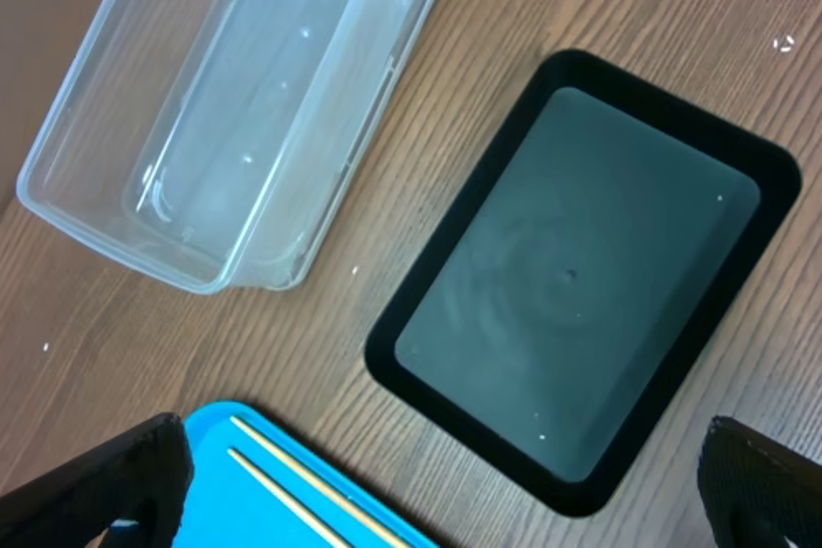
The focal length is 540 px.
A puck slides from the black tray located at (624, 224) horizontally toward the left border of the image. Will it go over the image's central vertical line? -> yes
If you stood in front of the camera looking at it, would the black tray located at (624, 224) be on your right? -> no
